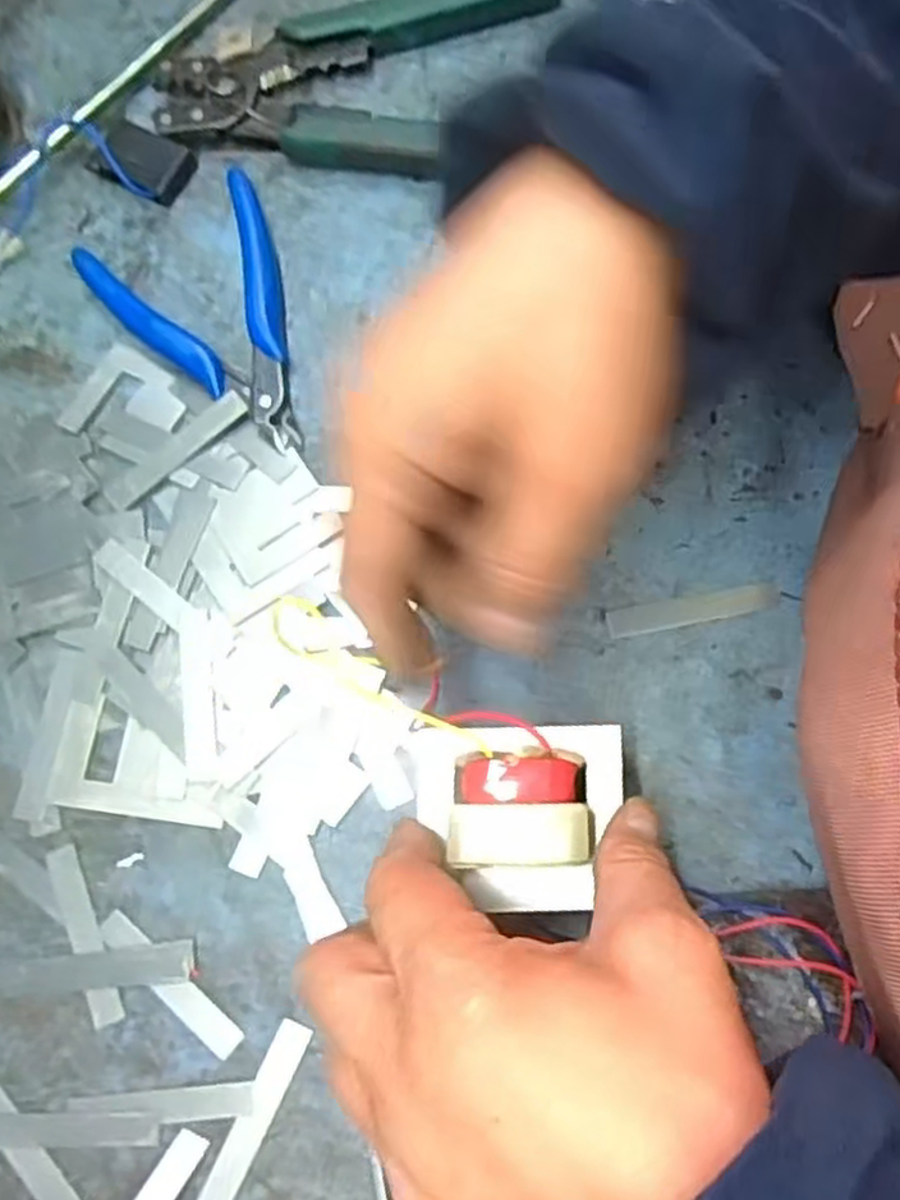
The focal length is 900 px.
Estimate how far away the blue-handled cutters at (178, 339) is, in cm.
37.1
